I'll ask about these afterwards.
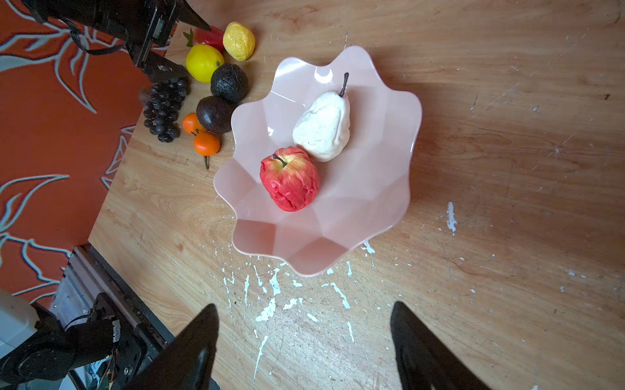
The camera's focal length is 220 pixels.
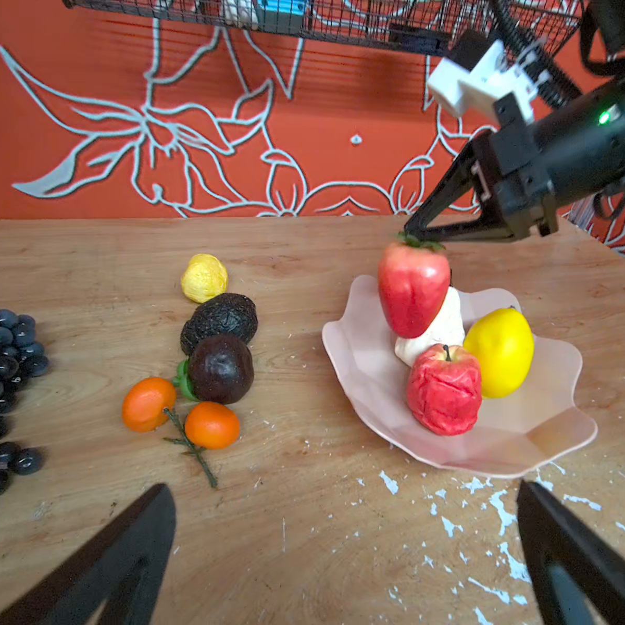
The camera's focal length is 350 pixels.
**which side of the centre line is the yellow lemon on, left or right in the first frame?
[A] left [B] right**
[A] left

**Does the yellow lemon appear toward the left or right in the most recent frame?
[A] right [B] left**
[A] right

